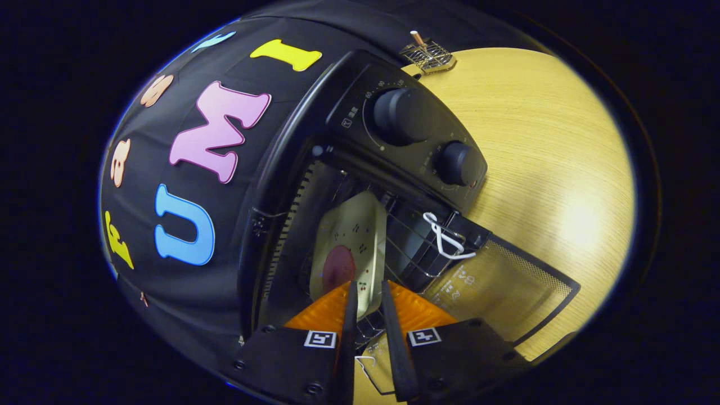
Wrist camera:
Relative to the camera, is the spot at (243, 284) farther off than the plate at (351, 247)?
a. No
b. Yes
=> a. No
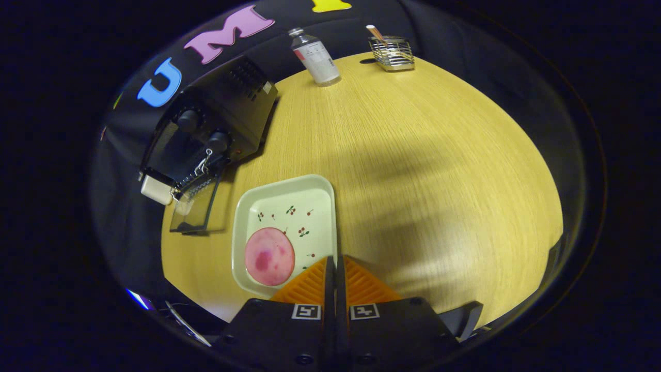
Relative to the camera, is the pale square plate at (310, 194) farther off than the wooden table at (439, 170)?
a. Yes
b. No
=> a. Yes
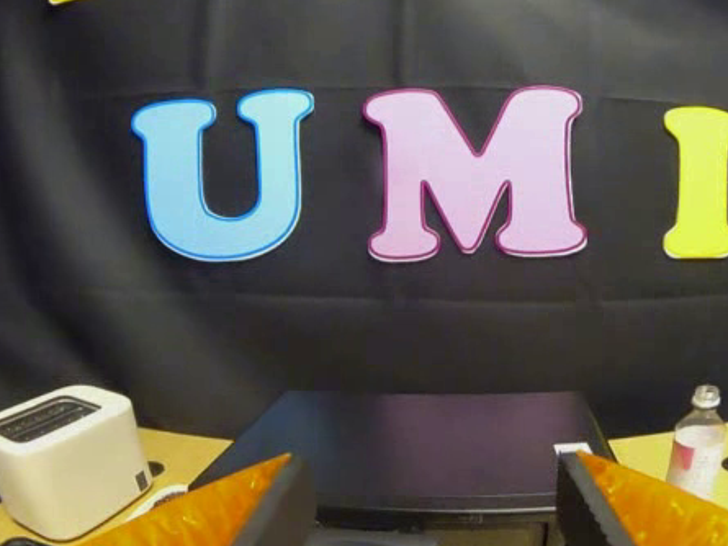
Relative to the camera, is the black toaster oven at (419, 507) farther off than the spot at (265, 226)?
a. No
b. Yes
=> a. No
